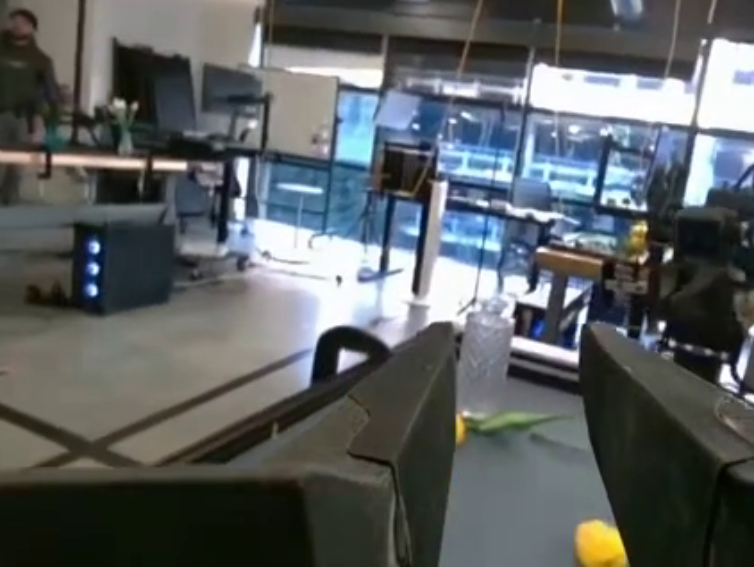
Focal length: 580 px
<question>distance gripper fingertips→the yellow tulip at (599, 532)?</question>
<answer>The distance separating the yellow tulip at (599, 532) from the fingertips is 37.1 cm.</answer>
